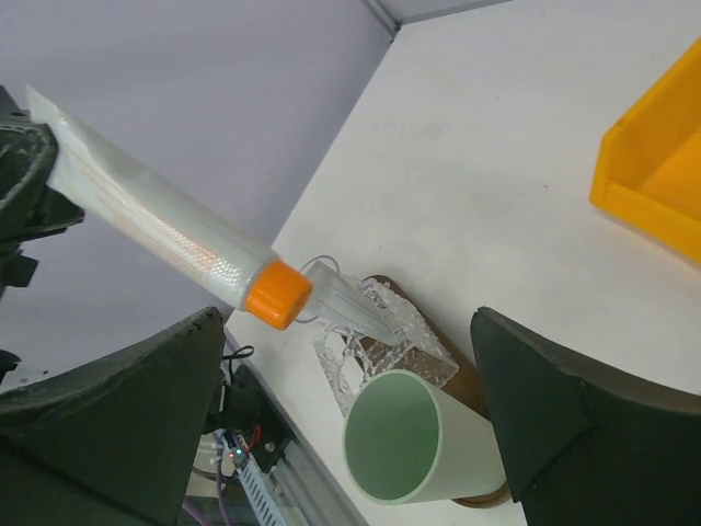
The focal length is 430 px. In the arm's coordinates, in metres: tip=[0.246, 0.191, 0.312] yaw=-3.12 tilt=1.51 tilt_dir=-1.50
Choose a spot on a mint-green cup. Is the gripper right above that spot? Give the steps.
Mint-green cup: at (417, 446)
Where the gripper would land: (607, 450)
Offset right in the image: about -0.125 m
Offset up in the image: about 0.010 m
Image right, in the arm's axes = (cos(yaw), sin(yaw)) = (cos(-3.12), sin(-3.12)) = (-1.000, -0.022)
Image up, in the arm's axes = (-sin(yaw), cos(yaw)) = (0.022, -1.000)
Move = offset right * image right + offset up * image up = -0.125 * (-1.000, -0.022) + 0.010 * (0.022, -1.000) = (0.125, -0.007) m
Target = tip + move = (0.246, 0.191) + (0.125, -0.007) = (0.371, 0.184) m
Distance to move = sqrt(0.125^2 + (-0.007)^2) = 0.125 m
Lined up (within 0.02 m)? 0.125 >= 0.02, so no
